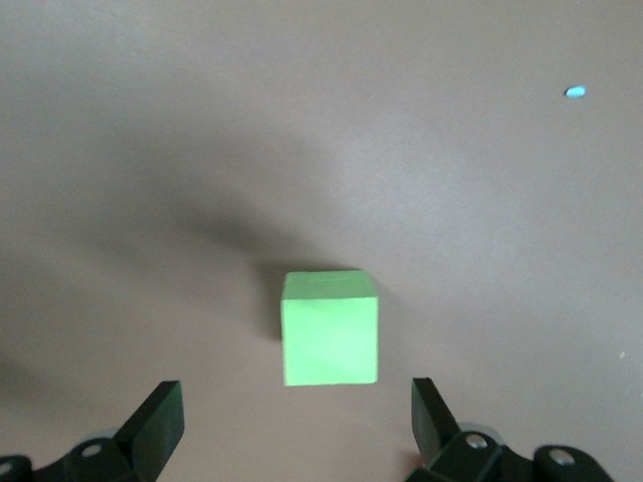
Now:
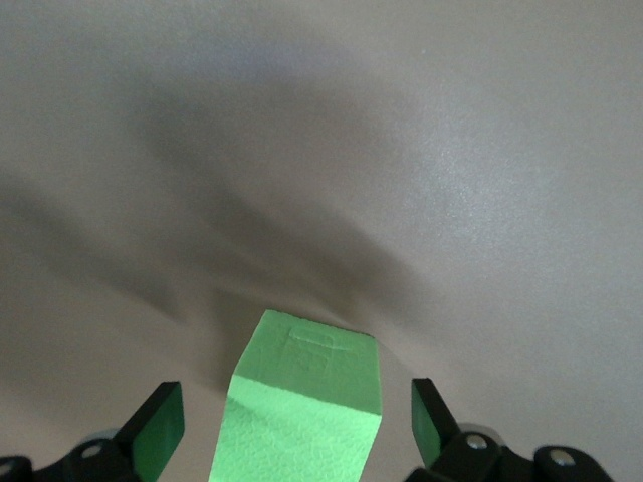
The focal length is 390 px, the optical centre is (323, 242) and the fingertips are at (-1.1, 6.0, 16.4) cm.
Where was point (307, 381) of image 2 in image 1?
[327, 293]
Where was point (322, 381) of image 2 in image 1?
[337, 293]
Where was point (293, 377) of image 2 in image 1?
[318, 293]
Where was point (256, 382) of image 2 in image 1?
[297, 299]
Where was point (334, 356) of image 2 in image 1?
[339, 282]
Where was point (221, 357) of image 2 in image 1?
[264, 308]
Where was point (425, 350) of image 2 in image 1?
[403, 274]
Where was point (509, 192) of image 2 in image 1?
[436, 175]
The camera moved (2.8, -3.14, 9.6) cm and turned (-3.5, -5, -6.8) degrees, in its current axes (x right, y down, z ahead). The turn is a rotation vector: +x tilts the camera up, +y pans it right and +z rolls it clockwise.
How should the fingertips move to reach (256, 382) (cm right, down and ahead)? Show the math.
Same point in image 1: (297, 299)
Lens distortion: small
Corrected for the turn = (297, 299) rotated by (3.5, 5, 6.8) degrees = (326, 273)
Disparity in y = 273 - 382 = -109 px
Pixels from centre = 273 - 242 = 31 px
Depth = (focal length × move down - pixels from centre × move ahead) / disparity = (390 × (-3.14) - 31 × 9.6) / (-109) = (-1224.6 - 297.6) / (-109) = -1522.2 / (-109) = 14.0 cm
Right of the camera = (x - centre x) × depth / focal length = (256 - 323) × 14.0 / 390 = -2.4 cm
Down from the camera = (y - centre y) × depth / focal length = (382 - 242) × 14.0 / 390 = 5.0 cm
From the fingertips = (right, down, depth) - fingertips = (-2.4, 5.0, 14.0) - (-1.1, 6.0, 16.4) = (-1.3, -1.0, -2.4) cm
Would closing now pinch that exact spot? maybe
